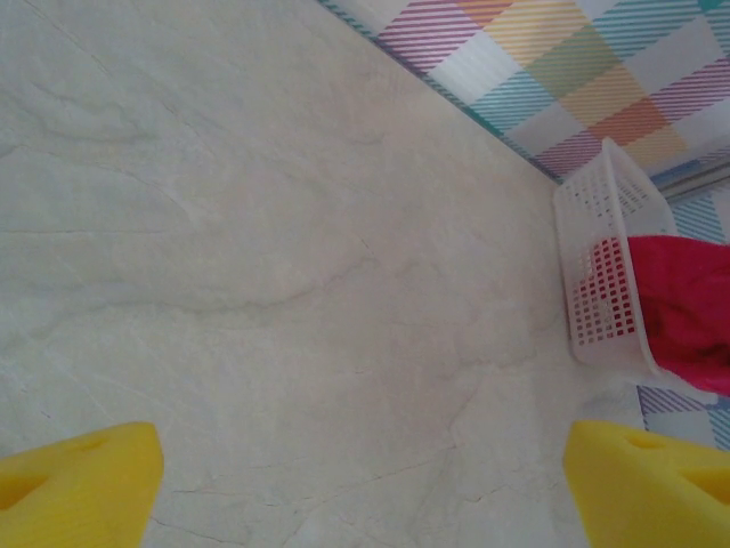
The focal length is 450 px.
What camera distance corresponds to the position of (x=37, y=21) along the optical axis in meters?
0.27

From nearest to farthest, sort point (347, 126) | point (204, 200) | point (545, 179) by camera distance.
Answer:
point (204, 200) → point (347, 126) → point (545, 179)

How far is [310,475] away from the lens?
30.3 centimetres

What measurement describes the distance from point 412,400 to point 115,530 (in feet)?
1.07

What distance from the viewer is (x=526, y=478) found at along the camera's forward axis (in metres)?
0.46

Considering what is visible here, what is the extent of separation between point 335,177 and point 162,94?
15.3 cm

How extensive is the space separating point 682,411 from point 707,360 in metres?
0.31

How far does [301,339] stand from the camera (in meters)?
0.33

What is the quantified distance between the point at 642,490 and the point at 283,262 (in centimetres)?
29.1

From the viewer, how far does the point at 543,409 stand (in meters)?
0.52

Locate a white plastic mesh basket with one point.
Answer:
[605,228]

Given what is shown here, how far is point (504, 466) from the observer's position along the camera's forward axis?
0.44 meters

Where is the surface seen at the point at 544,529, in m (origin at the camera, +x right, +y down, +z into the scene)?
(0.191, 0.260, 0.454)

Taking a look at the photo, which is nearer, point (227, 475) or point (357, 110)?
point (227, 475)

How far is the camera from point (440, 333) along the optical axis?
17.14 inches

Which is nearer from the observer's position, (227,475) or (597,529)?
(597,529)

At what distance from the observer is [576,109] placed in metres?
0.64

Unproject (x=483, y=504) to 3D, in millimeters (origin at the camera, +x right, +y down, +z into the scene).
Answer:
(114, 208, 405)
